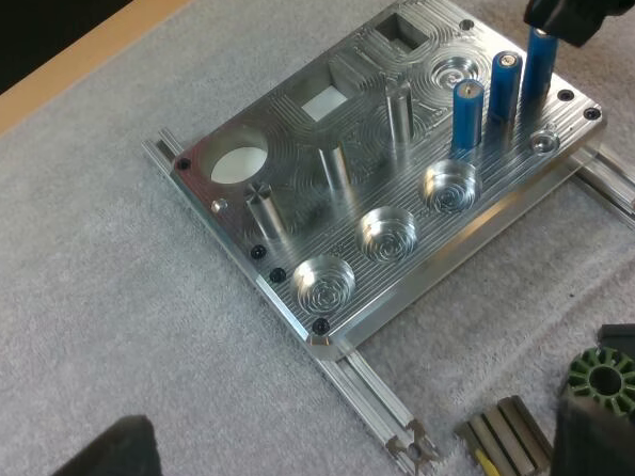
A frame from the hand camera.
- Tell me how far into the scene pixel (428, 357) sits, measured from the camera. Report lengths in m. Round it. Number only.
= 0.42
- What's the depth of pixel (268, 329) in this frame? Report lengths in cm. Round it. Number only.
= 45
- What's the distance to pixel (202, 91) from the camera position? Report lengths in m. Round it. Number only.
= 0.57
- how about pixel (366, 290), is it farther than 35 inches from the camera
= Nope.
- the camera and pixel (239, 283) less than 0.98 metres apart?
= Yep.
